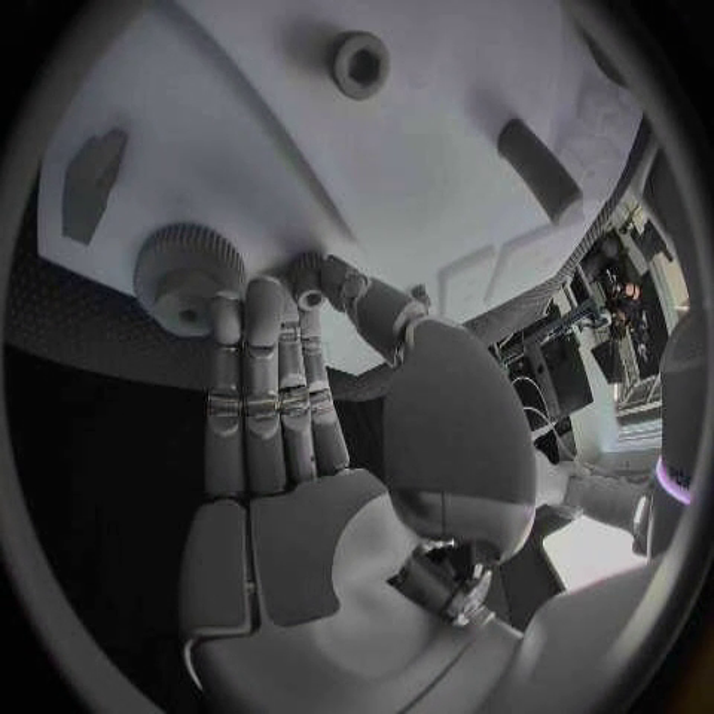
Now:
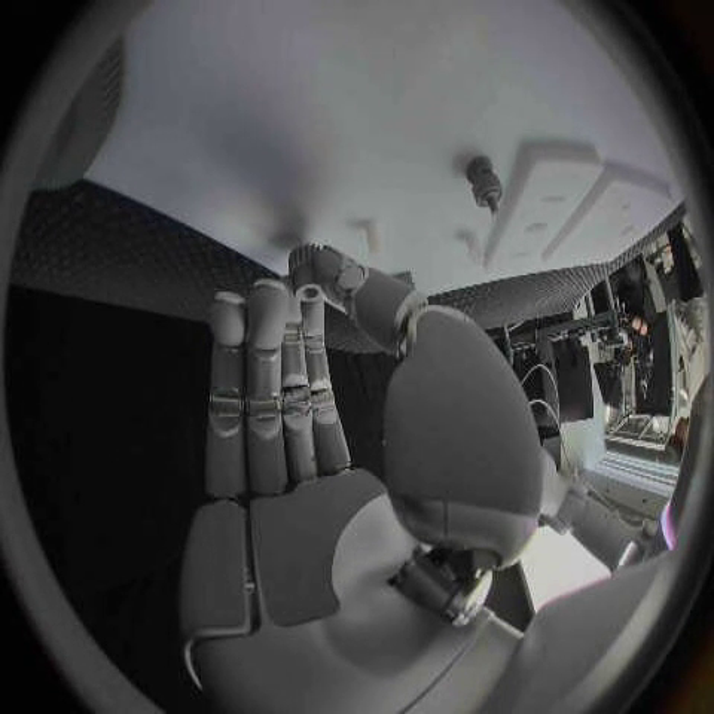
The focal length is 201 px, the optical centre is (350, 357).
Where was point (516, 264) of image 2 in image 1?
[468, 313]
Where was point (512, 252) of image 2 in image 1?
[459, 311]
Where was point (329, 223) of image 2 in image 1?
[340, 333]
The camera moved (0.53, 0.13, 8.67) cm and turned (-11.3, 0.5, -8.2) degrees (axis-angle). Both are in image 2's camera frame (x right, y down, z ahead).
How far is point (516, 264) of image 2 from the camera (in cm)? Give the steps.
Same point in image 1: (468, 313)
Lens distortion: too large to triangulate
Estimated depth ~ 14.8 cm
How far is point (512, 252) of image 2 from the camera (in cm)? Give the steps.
Same point in image 1: (459, 311)
Lens distortion: too large to triangulate
Estimated depth ~ 12.4 cm
